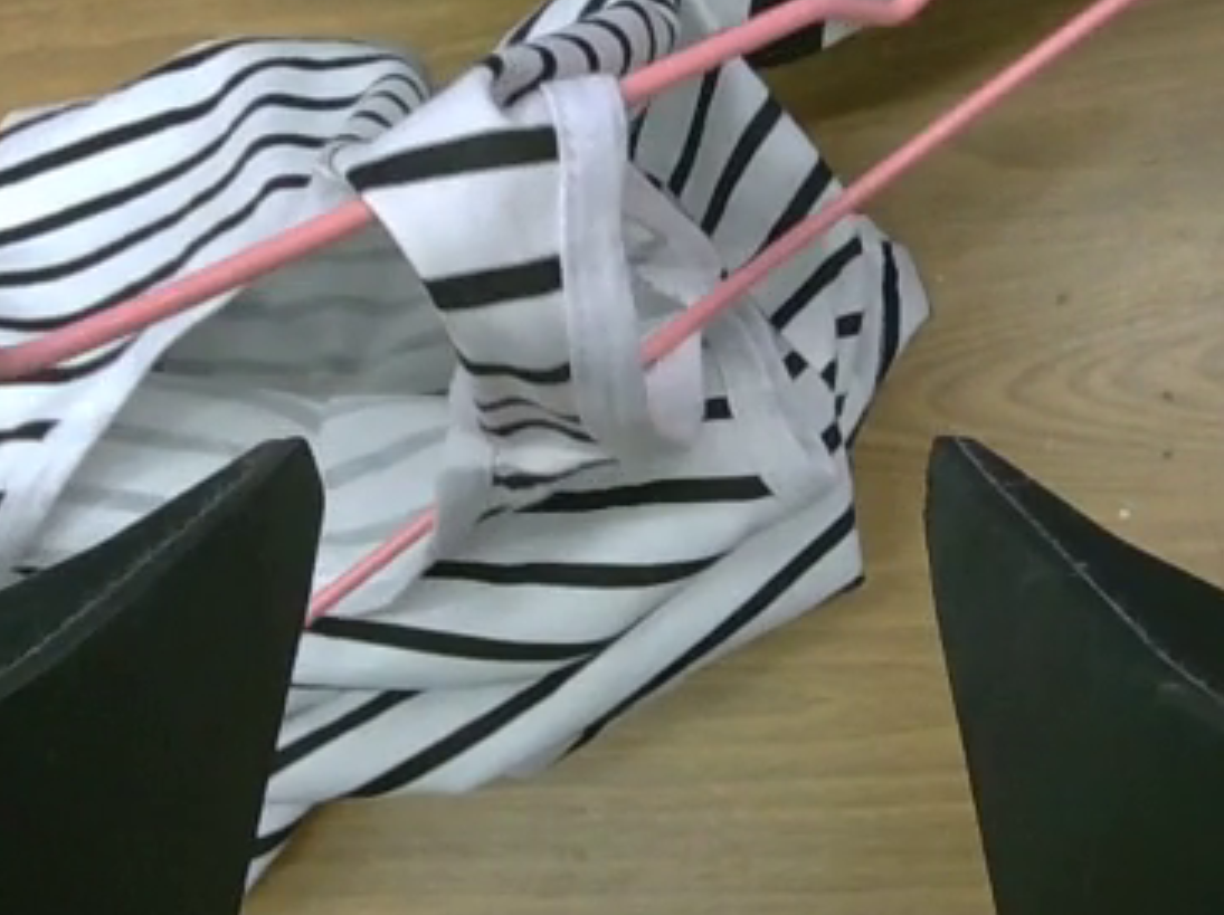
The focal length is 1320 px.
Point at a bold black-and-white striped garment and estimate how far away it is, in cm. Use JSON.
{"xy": [642, 521], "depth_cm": 29.2}
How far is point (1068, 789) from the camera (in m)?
0.099
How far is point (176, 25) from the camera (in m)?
0.419
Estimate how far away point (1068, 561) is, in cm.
10.5
